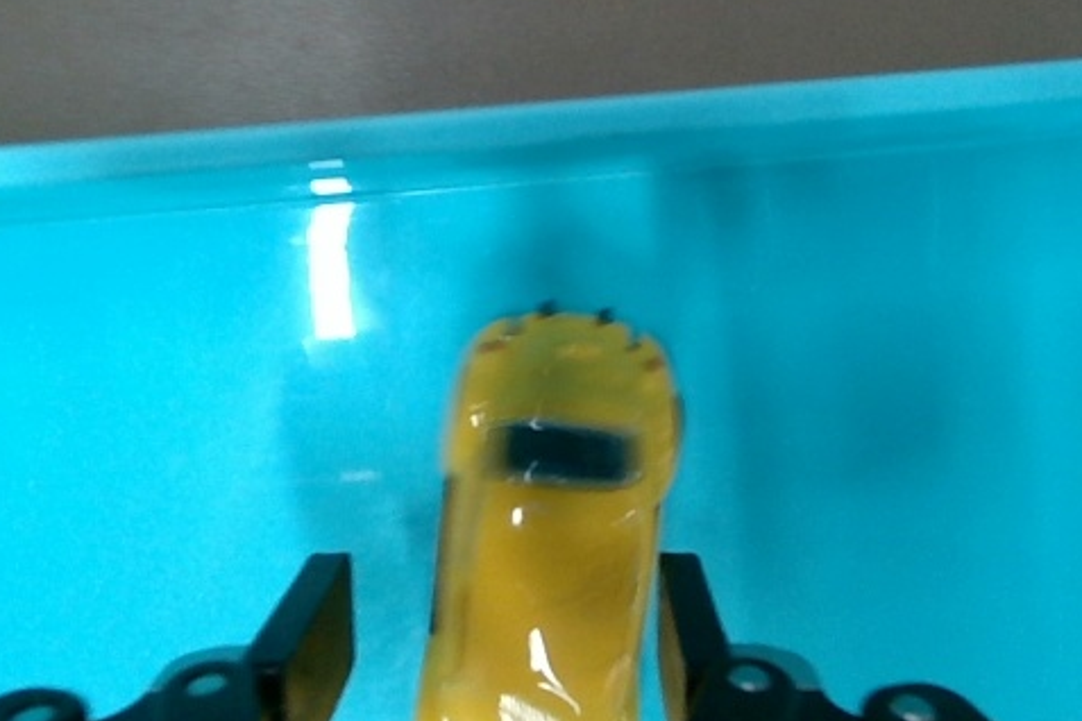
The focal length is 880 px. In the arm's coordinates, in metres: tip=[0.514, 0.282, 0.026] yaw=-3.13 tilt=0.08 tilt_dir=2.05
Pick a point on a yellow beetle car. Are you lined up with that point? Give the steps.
Yellow beetle car: at (545, 581)
Where the gripper would land: (502, 595)
Offset right in the picture ≈ 0.008 m
Offset up in the picture ≈ 0.008 m
Picture right, in the arm's axes = (cos(yaw), sin(yaw)) = (cos(-3.13), sin(-3.13)) = (-1.000, -0.012)
Picture up, in the arm's axes = (-sin(yaw), cos(yaw)) = (0.012, -1.000)
Move = offset right × picture right + offset up × picture up = 0.008 × (-1.000, -0.012) + 0.008 × (0.012, -1.000) = (-0.008, -0.008) m
Goal = tip + move = (0.514, 0.282) + (-0.008, -0.008) = (0.506, 0.274) m
Length of the move = √((-0.008)² + (-0.008)²) = 0.011 m
Lined up (within 0.02 m)? 0.011 < 0.02, so yes
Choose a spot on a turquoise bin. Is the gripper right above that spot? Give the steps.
Turquoise bin: at (96, 393)
Where the gripper would land: (502, 595)
Offset right in the picture ≈ -0.088 m
Offset up in the picture ≈ 0.032 m
Picture right, in the arm's axes = (cos(yaw), sin(yaw)) = (cos(-3.13), sin(-3.13)) = (-1.000, -0.012)
Picture up, in the arm's axes = (-sin(yaw), cos(yaw)) = (0.012, -1.000)
Move = offset right × picture right + offset up × picture up = -0.088 × (-1.000, -0.012) + 0.032 × (0.012, -1.000) = (0.088, -0.031) m
Goal = tip + move = (0.514, 0.282) + (0.088, -0.031) = (0.602, 0.251) m
Length of the move = √(0.088² + (-0.031)²) = 0.093 m
Lined up (within 0.02 m)? 0.093 ≥ 0.02, so no
